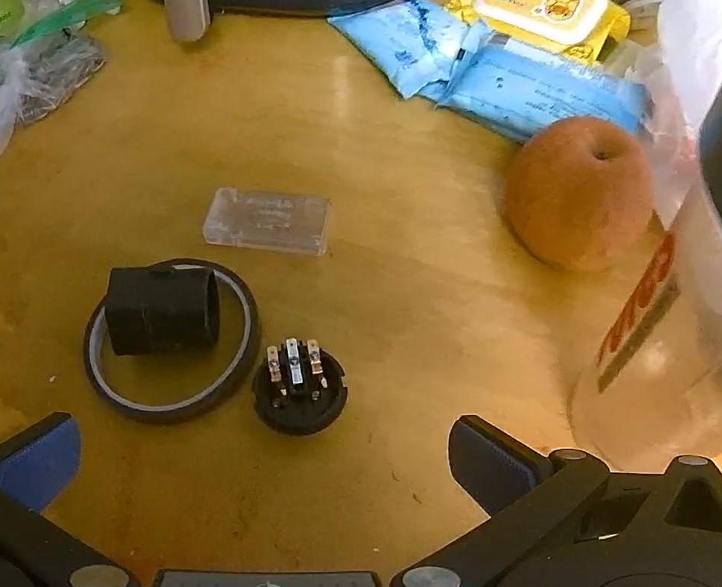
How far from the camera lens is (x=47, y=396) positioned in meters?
0.252

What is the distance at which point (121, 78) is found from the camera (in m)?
0.388

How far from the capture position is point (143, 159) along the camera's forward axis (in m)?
0.339

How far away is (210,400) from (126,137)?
0.687ft

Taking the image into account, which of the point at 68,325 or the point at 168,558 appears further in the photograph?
the point at 68,325

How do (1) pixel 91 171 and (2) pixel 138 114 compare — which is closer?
(1) pixel 91 171

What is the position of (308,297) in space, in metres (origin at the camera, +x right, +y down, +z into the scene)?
(-0.026, 0.002, 0.285)

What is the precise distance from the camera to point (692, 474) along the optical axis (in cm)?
8.3

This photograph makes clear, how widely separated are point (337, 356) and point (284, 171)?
0.125 m

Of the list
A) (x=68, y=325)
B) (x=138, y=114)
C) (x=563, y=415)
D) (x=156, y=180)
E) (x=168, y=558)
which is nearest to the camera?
(x=168, y=558)

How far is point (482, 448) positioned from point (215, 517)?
0.501 feet

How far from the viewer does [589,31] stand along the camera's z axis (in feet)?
1.123

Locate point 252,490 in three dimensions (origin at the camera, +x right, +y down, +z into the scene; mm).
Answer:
(-45, 86, 233)

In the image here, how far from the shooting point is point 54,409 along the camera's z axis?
0.818 feet

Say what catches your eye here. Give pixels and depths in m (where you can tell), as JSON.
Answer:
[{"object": "apple", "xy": [581, 197], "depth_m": 0.249}, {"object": "black tape ring", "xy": [116, 375]}, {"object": "clear plastic case", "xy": [271, 220]}]

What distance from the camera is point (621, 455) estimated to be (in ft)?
0.714

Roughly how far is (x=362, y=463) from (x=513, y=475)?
14.4 cm

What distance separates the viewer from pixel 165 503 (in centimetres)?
22.8
